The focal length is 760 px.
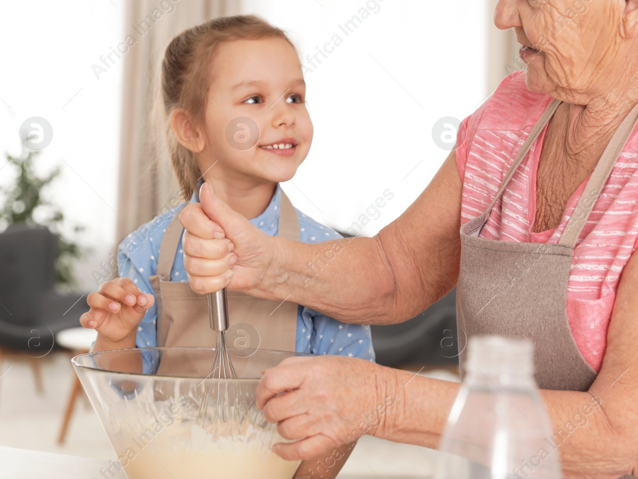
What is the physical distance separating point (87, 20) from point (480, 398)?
4616 mm

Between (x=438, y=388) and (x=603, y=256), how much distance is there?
269 millimetres

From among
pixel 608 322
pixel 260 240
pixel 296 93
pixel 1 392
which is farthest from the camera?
pixel 1 392

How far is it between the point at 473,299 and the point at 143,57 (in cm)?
409

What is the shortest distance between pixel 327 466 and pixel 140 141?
12.1 ft

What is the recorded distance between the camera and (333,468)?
130cm

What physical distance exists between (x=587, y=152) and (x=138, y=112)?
155 inches

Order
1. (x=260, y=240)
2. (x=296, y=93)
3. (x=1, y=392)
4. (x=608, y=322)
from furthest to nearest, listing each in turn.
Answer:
(x=1, y=392) > (x=296, y=93) > (x=260, y=240) > (x=608, y=322)

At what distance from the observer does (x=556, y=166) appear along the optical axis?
1121 mm

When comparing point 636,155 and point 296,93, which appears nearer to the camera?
point 636,155

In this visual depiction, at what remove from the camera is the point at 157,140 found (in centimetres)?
193

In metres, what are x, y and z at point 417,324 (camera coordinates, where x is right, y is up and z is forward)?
(0.50, -0.43, 3.87)

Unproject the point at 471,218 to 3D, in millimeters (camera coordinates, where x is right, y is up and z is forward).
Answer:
(238, 34, 1188)

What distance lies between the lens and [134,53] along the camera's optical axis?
4.73 m

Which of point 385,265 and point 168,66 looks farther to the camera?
point 168,66

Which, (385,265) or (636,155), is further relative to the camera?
(385,265)

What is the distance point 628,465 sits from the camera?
88 centimetres

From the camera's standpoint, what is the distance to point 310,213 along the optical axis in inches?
178

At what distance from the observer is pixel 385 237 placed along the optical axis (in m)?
1.31

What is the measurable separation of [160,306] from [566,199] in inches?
29.5

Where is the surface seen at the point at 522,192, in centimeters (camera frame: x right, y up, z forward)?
(30, 7, 112)

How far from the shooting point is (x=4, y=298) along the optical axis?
14.1 feet

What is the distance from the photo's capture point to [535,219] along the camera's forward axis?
3.62 feet
